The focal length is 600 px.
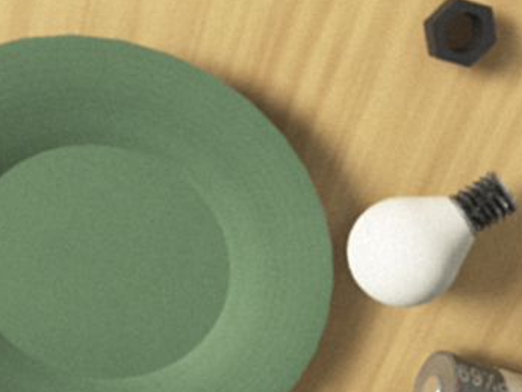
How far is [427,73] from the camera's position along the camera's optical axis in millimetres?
205

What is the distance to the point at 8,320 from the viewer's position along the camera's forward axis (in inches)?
8.91

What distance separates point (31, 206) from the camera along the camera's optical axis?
0.694 ft

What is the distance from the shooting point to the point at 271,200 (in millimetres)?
205

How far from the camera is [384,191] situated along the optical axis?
8.59 inches

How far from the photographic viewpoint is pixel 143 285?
8.79 inches

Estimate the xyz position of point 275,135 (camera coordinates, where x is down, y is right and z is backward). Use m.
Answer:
(-0.020, 0.005, -0.196)

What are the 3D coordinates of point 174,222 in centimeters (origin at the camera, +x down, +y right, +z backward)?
(1.0, -3.1, -21.5)

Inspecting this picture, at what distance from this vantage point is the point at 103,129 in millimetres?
200

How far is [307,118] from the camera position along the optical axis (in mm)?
208

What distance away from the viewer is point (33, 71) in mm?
188
